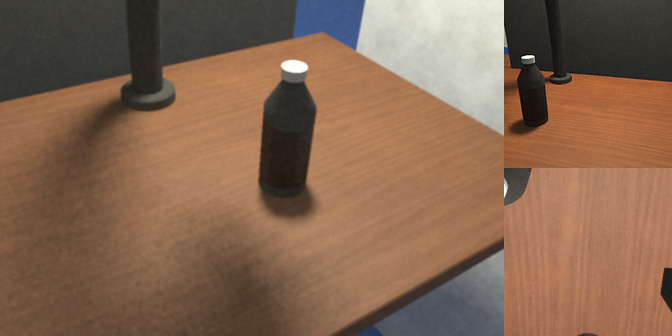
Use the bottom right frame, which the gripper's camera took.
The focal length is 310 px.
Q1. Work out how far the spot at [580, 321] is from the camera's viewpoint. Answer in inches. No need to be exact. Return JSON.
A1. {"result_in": 23}

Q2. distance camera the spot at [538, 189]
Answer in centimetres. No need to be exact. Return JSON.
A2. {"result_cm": 47}

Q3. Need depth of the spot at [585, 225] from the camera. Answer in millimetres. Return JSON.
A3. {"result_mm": 501}

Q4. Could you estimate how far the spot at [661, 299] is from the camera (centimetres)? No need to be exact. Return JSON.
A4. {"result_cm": 58}

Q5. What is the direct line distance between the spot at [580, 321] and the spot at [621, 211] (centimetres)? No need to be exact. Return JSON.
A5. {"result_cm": 22}

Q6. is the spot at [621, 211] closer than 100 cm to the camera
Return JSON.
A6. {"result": true}

